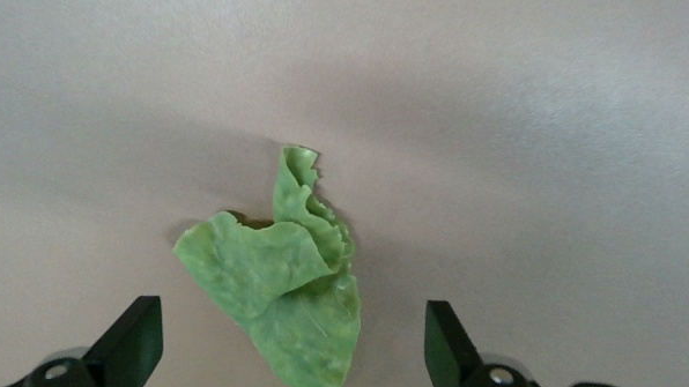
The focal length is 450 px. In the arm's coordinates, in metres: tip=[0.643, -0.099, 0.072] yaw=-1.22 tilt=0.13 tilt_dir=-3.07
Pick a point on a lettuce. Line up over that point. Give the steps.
Lettuce: at (286, 280)
Spot straight below the gripper: (306, 251)
Offset right in the image ≈ -0.012 m
Offset up in the image ≈ -0.017 m
Image right, in the arm's axes = (cos(yaw), sin(yaw)) = (cos(-1.22), sin(-1.22)) = (0.344, -0.939)
Image up, in the arm's axes = (-sin(yaw), cos(yaw)) = (0.939, 0.344)
Move = offset right × image right + offset up × image up = -0.012 × (0.344, -0.939) + (-0.017) × (0.939, 0.344) = (-0.020, 0.005) m
Target = tip + move = (0.643, -0.099) + (-0.020, 0.005) = (0.623, -0.094) m
Distance to move = √((-0.020)² + 0.005²) = 0.021 m
Lined up to begin with (within 0.02 m)? 0.021 ≥ 0.02, so no
